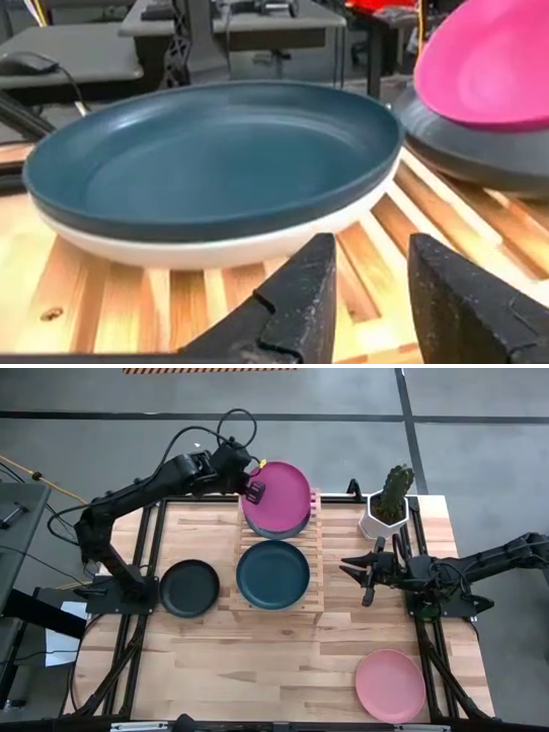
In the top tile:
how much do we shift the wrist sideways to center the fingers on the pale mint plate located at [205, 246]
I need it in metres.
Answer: Left: 0.06 metres.
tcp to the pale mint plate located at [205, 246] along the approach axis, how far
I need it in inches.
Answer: Roughly 3 inches.
